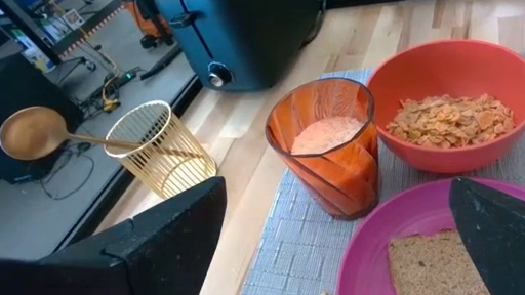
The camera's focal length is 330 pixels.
the wooden utensil offset from gripper (L/R) = Left 25.3 cm.
lens-to-wooden utensil distance = 29.0 cm.
the orange cup located at (x=337, y=172) ahead of fingertips along the gripper's pointing direction = 13.3 cm.
